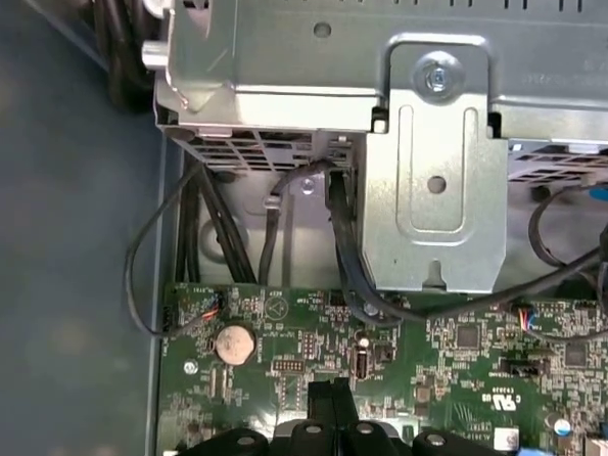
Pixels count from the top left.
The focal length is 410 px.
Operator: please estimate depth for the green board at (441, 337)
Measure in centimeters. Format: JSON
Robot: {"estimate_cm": 21.4}
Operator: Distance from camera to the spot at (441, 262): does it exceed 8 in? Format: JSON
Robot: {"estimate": false}
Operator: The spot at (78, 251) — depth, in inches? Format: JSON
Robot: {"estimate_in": 5.6}
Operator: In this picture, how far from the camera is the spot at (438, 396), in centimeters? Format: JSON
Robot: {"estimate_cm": 21.2}
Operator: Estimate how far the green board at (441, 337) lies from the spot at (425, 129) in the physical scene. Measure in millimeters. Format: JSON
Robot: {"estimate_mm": 124}
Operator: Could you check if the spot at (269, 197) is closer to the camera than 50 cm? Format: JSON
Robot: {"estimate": true}
